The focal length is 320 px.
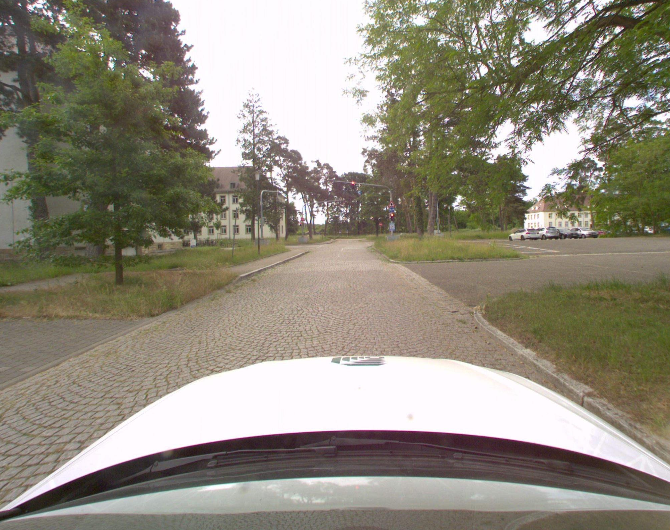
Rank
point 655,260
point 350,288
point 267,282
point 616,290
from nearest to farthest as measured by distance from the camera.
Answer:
point 616,290, point 350,288, point 267,282, point 655,260

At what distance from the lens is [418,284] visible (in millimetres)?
9671

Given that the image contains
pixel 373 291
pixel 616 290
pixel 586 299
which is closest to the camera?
pixel 586 299

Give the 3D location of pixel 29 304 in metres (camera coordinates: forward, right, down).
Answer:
(7.32, -6.38, 0.78)

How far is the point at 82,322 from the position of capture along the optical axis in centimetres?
676

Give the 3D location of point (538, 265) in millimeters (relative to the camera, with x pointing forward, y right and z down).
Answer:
(12554, 8131, 0)

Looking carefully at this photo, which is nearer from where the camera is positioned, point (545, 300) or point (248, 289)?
point (545, 300)

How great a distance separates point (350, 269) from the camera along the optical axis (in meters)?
13.2

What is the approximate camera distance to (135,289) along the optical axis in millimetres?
9256

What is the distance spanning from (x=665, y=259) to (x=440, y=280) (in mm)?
10960

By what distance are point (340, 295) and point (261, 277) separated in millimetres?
5282

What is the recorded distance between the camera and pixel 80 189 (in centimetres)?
1005

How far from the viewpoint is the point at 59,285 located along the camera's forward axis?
10.5 m

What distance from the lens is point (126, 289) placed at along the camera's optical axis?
921 centimetres

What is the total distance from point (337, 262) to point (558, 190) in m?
11.0

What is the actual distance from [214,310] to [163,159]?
609 cm

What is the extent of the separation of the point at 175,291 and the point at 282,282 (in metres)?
3.11

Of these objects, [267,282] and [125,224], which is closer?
[125,224]

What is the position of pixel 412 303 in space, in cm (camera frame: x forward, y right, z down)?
(705, 170, 81)

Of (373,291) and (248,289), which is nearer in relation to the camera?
(373,291)

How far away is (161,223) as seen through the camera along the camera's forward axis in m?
9.76

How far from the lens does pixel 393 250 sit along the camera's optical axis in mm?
20581

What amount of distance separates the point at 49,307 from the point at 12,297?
1.52 meters
